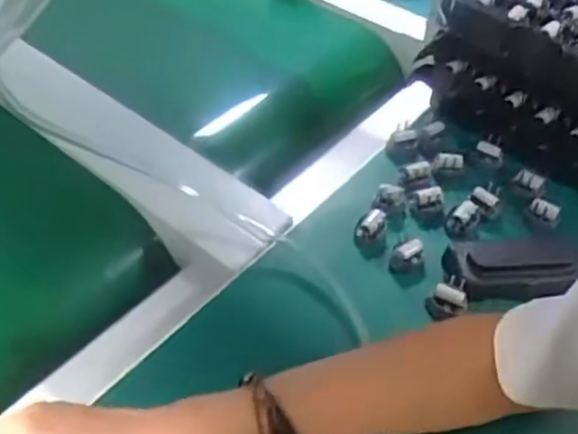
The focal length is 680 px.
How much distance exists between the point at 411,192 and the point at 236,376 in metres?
0.224

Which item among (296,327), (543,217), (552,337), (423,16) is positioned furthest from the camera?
(423,16)

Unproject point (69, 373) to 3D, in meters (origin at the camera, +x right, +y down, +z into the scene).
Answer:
(-0.179, 0.128, 0.542)

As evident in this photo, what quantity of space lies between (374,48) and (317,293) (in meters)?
0.389

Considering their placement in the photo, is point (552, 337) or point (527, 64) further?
point (527, 64)

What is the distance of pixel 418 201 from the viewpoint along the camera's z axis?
0.602 metres

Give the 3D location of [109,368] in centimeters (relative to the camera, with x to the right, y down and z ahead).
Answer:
(-14.9, 12.6, 55.4)

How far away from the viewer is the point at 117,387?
48.8 centimetres

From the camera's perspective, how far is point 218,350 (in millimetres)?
520

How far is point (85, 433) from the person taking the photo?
0.371 metres

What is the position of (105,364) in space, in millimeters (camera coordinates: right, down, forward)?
(-153, 123, 553)

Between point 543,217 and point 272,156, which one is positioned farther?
point 272,156

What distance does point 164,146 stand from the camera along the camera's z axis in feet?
2.091

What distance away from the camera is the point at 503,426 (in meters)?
0.441

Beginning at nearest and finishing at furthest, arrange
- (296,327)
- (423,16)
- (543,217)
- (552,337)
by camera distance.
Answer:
(552,337) → (296,327) → (543,217) → (423,16)

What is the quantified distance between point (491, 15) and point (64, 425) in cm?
47.5

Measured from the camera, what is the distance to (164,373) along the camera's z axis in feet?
1.650

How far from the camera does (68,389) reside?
539mm

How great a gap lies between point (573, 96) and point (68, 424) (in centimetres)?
47.6

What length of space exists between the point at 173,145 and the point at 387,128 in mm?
245

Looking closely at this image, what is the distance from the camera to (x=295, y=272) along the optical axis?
55.7 cm

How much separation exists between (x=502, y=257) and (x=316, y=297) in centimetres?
14.9
